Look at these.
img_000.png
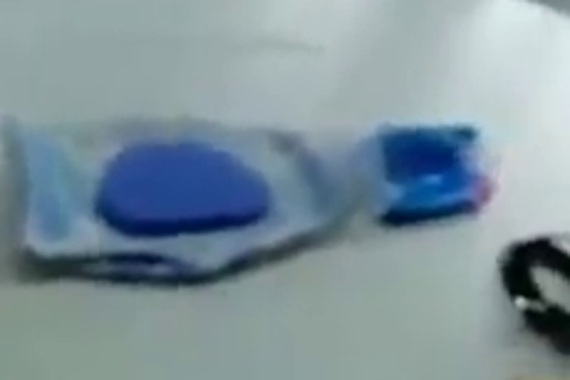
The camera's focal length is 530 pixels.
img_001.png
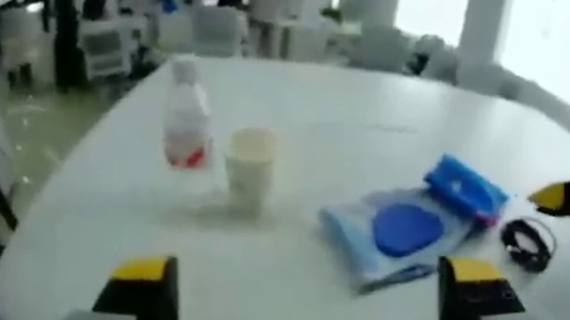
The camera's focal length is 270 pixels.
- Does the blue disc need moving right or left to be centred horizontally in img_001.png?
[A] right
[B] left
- B
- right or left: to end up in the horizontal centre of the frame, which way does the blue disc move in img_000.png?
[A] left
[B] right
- B
